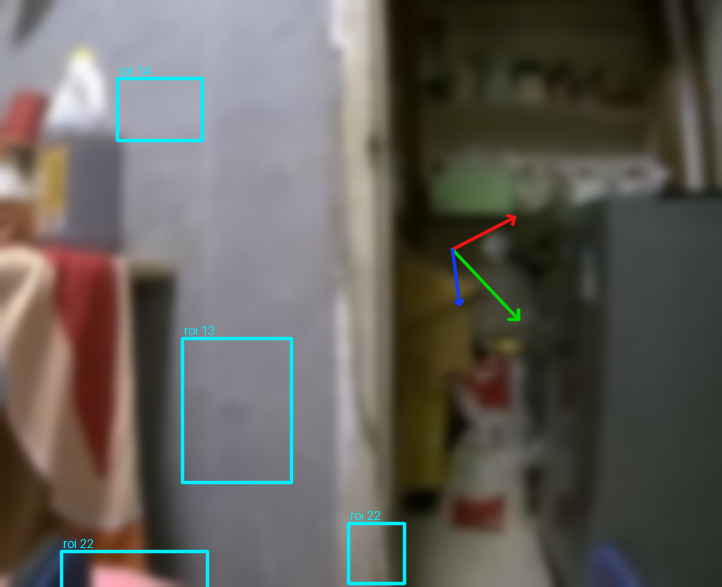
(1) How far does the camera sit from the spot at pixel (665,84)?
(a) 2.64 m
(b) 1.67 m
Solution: b
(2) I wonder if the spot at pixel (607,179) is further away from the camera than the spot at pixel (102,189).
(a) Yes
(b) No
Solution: a
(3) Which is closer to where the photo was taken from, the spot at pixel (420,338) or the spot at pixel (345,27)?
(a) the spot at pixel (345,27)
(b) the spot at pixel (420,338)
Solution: a
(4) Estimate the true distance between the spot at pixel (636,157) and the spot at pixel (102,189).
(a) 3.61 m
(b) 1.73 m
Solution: b
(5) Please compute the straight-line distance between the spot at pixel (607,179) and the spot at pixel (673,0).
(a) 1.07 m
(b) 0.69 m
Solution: b
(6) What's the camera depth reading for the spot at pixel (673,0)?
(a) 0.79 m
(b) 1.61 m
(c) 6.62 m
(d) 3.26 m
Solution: b
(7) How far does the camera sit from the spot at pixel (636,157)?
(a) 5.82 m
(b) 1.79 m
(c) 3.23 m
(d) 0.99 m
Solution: b
